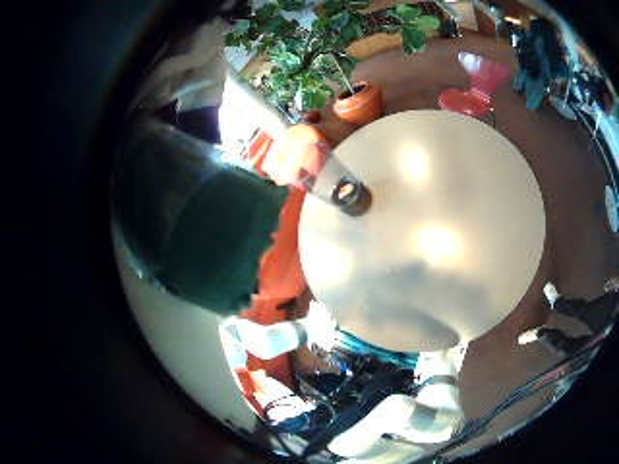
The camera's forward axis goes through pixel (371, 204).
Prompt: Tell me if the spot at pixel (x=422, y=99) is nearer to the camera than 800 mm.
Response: Nope

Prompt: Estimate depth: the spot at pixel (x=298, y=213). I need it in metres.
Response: It's roughly 1.035 m from the lens.

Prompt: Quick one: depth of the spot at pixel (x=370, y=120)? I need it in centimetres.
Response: 173.6 cm or so.

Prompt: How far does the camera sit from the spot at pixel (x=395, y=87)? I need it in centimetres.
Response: 212.3 cm, roughly.

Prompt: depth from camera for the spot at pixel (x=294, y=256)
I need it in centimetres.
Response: That's 103.9 cm.

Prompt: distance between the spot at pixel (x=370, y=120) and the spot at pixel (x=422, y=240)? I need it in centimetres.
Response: 181.0 cm or so.

